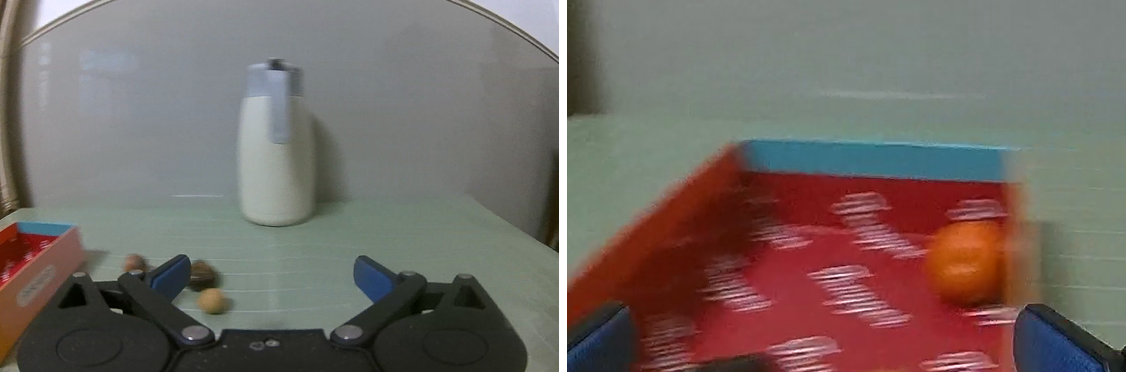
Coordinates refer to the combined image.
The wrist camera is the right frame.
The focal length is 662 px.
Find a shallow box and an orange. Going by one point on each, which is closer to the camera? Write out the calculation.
Shallow box: pixel (686, 213), depth ≈ 33.3 cm
Orange: pixel (966, 261), depth ≈ 30.1 cm
Depths: 30.1 < 33.3
Closer: orange
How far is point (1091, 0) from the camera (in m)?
0.55
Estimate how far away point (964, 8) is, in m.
0.59
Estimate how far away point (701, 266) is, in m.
0.34
